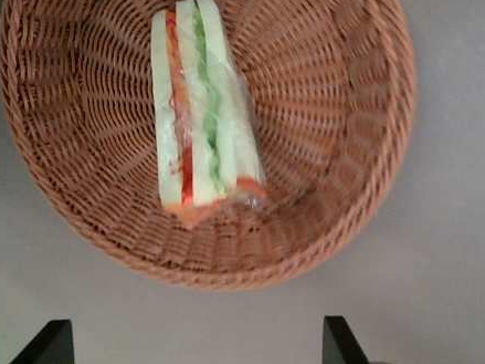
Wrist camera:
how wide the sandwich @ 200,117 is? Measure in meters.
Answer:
Approx. 0.058 meters.
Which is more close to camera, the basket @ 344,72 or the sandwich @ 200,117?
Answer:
The sandwich.
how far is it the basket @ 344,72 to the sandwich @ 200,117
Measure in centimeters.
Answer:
Approx. 12.2 centimeters.
